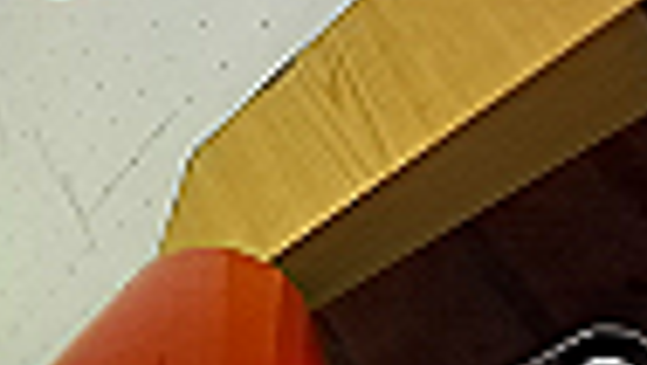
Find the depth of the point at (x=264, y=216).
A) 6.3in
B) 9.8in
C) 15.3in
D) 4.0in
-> B
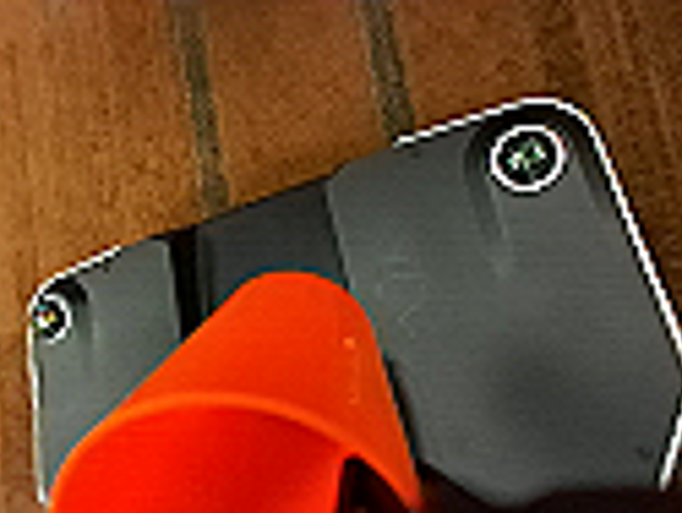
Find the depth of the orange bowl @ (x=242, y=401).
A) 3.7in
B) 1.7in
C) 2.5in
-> A
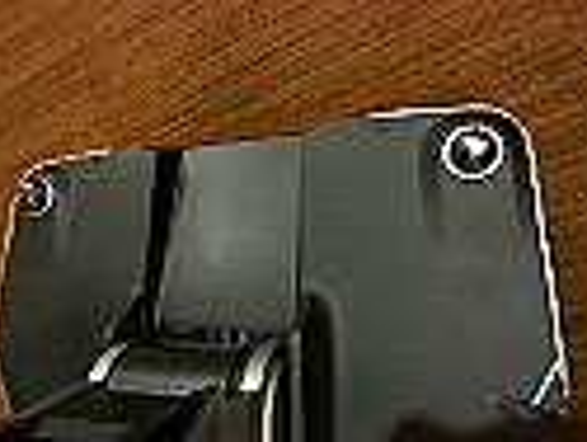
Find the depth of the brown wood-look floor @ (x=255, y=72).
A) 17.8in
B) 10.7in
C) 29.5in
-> C
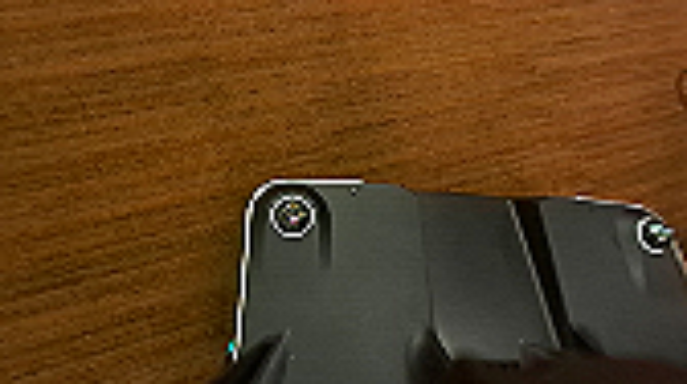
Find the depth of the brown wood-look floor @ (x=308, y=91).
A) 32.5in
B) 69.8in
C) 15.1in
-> A
